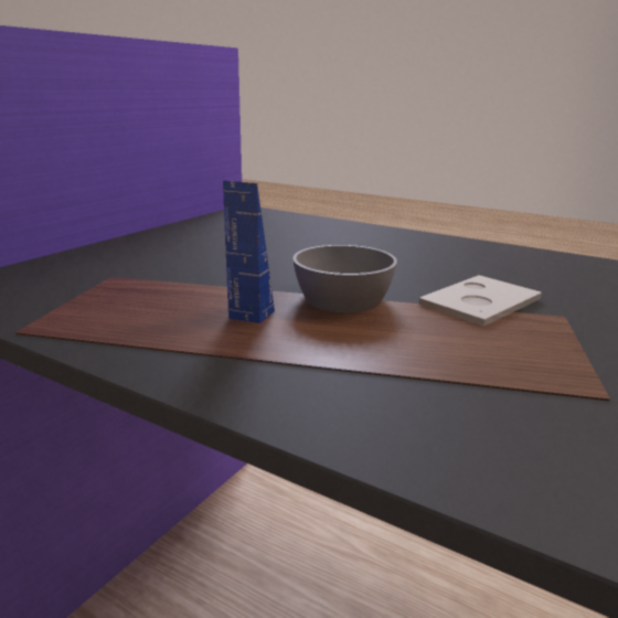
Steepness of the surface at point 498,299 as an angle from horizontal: 0°
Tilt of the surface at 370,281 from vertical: 10°
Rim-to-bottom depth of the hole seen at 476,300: 0.3 cm
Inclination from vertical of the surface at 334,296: 19°
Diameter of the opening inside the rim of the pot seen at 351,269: 12.6 cm
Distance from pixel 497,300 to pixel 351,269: 19.8 cm
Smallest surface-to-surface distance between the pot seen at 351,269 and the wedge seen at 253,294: 4.3 cm
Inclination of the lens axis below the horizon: 22°
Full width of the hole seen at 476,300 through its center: 3.9 cm
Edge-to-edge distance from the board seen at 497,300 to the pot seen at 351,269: 4.1 cm
